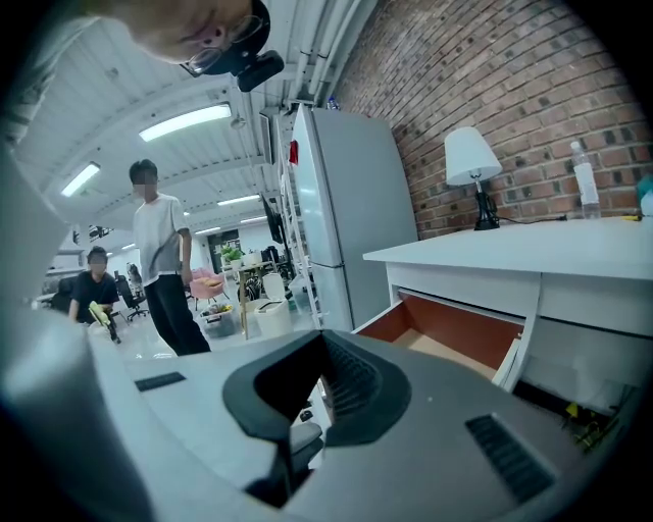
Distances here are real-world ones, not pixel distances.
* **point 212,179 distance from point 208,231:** 1.55 m
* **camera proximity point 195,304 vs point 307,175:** point 307,175
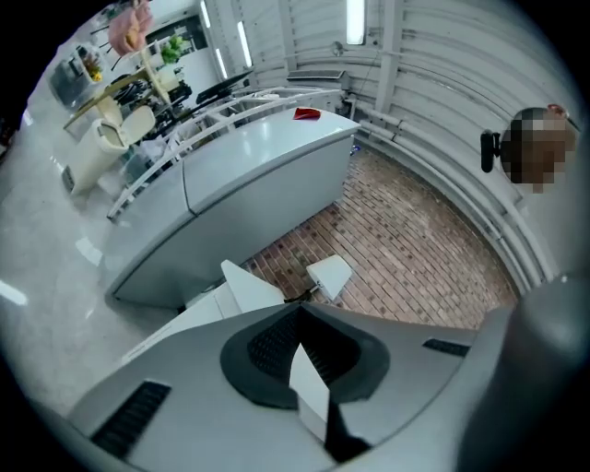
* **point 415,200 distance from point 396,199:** 0.20 m
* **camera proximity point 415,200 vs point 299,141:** point 299,141
